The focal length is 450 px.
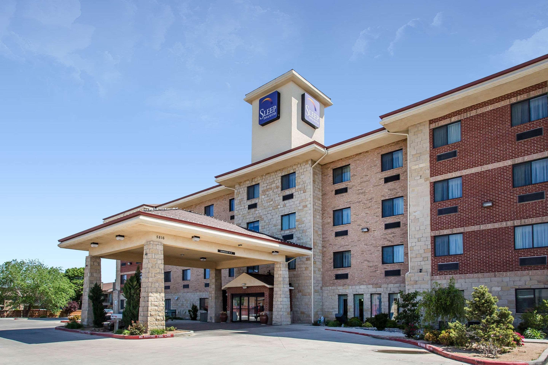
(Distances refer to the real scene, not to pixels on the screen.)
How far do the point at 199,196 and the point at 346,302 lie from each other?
748 inches

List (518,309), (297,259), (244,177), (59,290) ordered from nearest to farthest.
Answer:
(518,309) → (297,259) → (244,177) → (59,290)

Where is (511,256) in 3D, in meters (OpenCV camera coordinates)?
(11.34, 3.52, 21.28)

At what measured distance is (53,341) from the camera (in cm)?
1870

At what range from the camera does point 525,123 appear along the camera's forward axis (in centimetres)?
2197

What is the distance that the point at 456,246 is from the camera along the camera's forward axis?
2341cm

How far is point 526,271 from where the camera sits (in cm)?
2066

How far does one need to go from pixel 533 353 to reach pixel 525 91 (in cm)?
1322

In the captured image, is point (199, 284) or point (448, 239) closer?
point (448, 239)

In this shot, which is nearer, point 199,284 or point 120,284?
point 199,284

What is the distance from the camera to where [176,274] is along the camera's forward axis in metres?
44.8

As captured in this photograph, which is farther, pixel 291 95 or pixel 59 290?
pixel 59 290

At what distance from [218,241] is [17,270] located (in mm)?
32670

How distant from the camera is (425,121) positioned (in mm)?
25641

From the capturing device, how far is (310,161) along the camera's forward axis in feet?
103

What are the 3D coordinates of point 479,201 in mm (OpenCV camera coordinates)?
(10525, 990, 22891)

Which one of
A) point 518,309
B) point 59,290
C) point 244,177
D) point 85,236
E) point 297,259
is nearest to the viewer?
point 518,309

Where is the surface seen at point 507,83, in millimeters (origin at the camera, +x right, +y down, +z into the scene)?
(11392, -4804, 21734)

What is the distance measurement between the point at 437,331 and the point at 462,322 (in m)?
2.41

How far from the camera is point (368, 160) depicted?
29531 mm

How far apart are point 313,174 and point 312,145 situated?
258 cm

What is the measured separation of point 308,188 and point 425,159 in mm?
8665

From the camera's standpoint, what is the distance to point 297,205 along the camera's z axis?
31703mm
